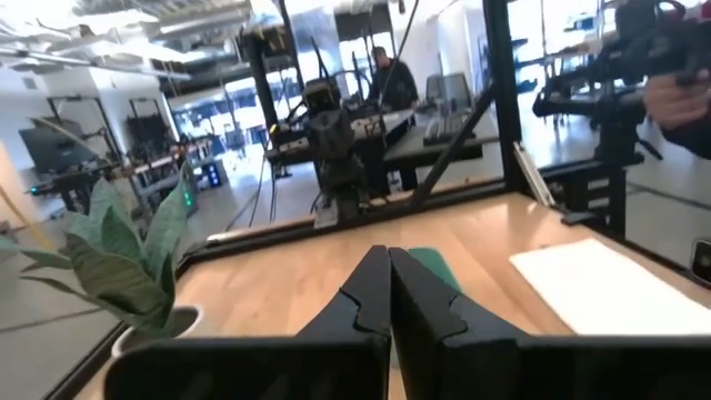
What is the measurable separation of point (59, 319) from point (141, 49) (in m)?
3.656

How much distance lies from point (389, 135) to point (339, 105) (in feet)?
2.201

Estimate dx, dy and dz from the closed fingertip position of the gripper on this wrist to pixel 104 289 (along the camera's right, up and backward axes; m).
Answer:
(-0.242, -0.059, -0.216)

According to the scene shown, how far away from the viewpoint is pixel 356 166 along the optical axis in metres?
0.740

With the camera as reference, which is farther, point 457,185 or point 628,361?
point 457,185

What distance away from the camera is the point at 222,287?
2.070ft

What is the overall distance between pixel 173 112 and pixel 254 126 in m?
1.105

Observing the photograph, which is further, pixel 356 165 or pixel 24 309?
pixel 24 309

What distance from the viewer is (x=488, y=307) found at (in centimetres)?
42.0

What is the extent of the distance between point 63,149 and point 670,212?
17.024ft

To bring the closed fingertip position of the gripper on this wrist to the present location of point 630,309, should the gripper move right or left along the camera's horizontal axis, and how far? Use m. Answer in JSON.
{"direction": "right", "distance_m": 0.264}

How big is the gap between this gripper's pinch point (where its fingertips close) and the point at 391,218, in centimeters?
66.8

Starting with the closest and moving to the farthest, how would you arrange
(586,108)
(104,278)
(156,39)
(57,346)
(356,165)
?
(104,278)
(356,165)
(586,108)
(57,346)
(156,39)

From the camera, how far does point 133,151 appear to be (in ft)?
14.771

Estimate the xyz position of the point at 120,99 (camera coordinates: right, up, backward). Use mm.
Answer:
(-3072, 1344, -4601)

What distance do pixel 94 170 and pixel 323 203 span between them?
391.3 cm

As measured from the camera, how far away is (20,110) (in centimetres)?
393.4

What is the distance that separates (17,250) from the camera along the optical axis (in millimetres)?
314

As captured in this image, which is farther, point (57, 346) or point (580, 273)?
point (57, 346)

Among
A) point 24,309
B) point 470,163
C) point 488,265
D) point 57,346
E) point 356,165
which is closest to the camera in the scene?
point 488,265

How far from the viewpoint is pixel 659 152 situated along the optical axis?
0.778m

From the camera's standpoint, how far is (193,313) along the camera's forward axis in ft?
1.358

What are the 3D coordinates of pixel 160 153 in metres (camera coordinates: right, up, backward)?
(-2.633, 0.661, -4.758)

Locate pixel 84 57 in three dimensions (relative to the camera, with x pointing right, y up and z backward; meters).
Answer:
(-3.424, 1.832, -4.455)

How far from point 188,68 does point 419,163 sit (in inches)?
189.63

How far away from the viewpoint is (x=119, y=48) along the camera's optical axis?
4.632 m

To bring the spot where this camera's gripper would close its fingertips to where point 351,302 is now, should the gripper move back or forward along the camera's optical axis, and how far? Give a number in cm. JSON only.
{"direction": "back", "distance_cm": 3.9}
